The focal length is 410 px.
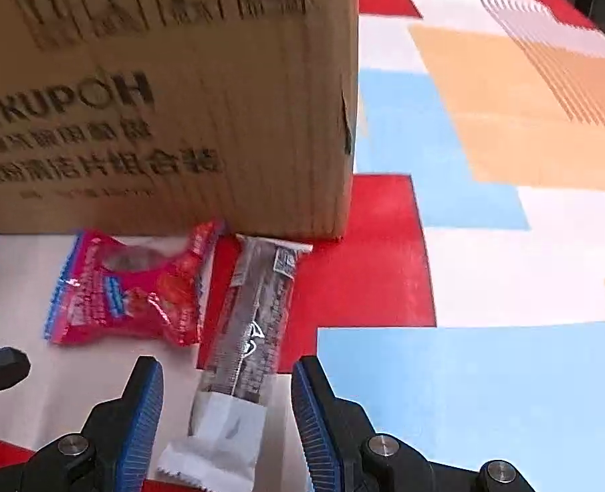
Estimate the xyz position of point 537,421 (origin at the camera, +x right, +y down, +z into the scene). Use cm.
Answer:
(9.7, 6.7, 13.4)

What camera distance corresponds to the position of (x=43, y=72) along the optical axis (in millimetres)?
104

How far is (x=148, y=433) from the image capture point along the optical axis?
0.090 m

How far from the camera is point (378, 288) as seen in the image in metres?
0.171

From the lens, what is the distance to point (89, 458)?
66 millimetres

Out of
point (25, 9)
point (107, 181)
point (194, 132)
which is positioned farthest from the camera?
point (107, 181)

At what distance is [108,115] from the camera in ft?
0.401

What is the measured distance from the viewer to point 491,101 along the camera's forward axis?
0.247m

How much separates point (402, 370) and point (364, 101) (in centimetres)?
16.5

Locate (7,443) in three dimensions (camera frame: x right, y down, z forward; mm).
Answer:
(-123, 86, 128)

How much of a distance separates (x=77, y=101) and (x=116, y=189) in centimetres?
4.7

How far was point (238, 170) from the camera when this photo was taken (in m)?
0.146

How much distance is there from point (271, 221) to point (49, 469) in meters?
0.129

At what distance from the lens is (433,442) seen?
0.134 metres

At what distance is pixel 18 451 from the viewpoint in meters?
0.127

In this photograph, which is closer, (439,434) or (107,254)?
(439,434)

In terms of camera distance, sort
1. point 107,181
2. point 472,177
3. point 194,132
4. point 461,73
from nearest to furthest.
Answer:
point 194,132
point 107,181
point 472,177
point 461,73

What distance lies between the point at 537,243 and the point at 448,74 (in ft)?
0.475

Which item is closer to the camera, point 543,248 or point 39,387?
point 39,387

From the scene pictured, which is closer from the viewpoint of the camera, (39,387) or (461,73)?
(39,387)

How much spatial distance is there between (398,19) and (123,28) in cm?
29.7

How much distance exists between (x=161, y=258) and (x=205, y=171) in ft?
0.135

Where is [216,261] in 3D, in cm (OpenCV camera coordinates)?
(-3.8, 0.7, 17.9)
